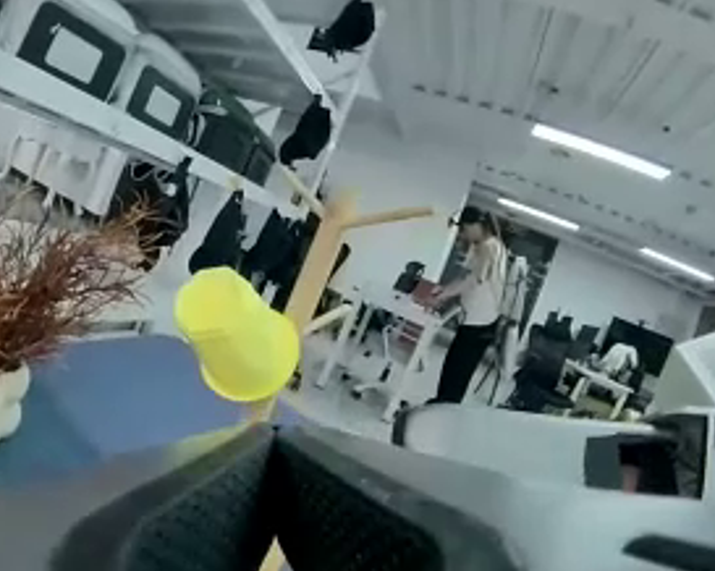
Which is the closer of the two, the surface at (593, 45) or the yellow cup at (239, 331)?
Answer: The yellow cup at (239, 331) is closer.
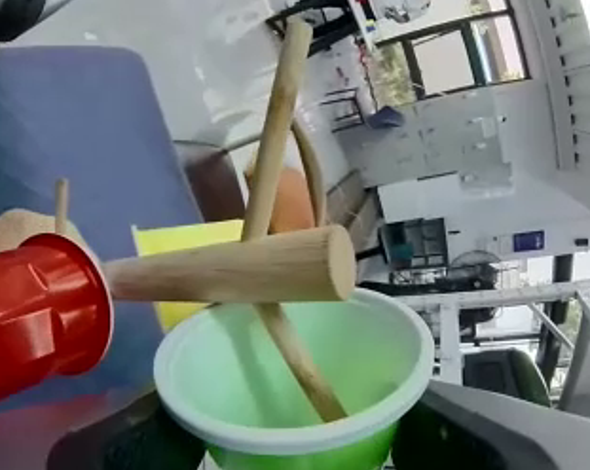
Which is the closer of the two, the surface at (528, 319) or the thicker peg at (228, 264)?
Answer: The thicker peg at (228, 264) is closer.
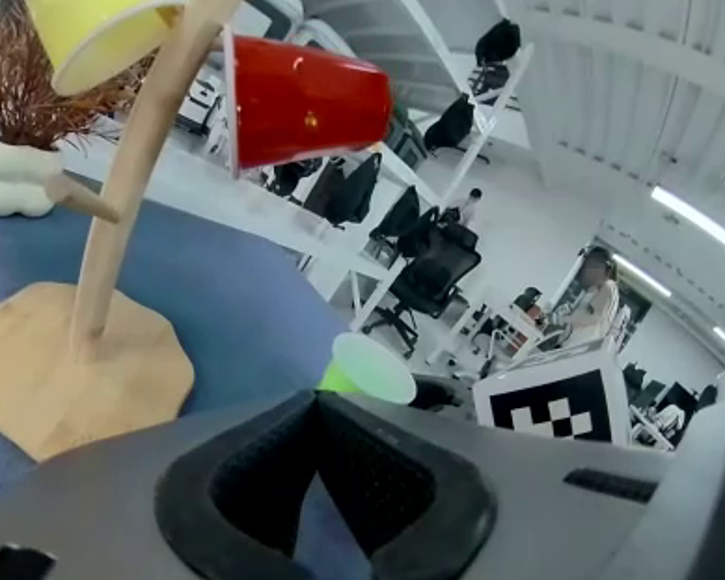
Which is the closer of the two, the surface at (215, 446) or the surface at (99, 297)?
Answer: The surface at (215, 446) is closer.
